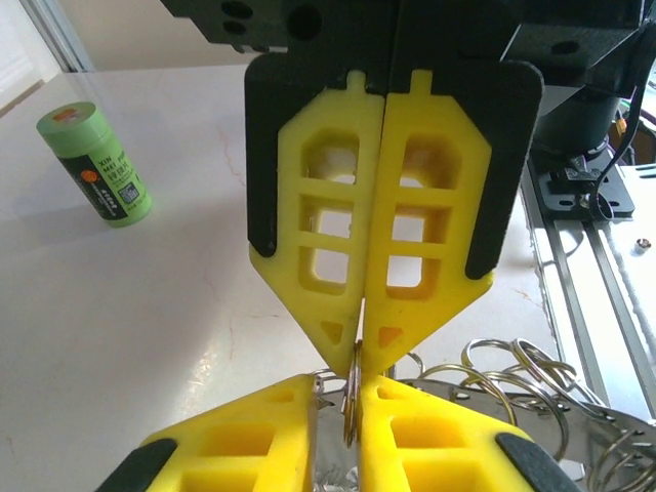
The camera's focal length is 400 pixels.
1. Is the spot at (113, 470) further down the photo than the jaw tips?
Yes.
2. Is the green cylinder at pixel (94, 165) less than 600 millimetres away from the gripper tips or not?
Yes.
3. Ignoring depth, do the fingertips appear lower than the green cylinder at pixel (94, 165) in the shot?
Yes.
